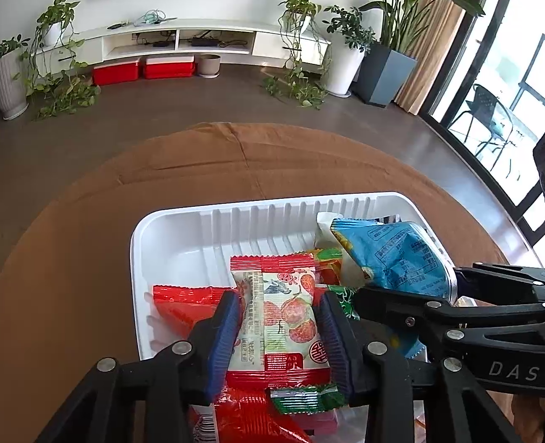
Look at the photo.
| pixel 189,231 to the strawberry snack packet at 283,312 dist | 4.4 inches |
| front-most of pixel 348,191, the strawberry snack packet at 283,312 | the strawberry snack packet at 283,312 |
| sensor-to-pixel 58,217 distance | 7.5 inches |
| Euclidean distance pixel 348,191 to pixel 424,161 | 66.6 inches |
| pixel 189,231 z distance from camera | 7.6 inches |
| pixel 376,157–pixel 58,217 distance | 16.5 inches |
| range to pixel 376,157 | 14.5 inches |
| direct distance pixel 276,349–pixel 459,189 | 78.1 inches |
